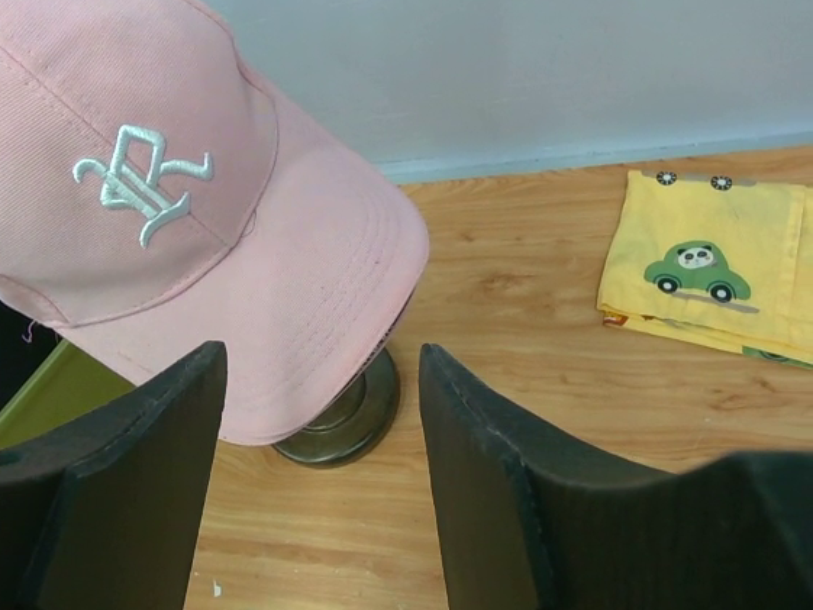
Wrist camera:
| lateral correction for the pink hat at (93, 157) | Left. |
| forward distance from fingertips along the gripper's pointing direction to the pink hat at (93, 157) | 3 in. |
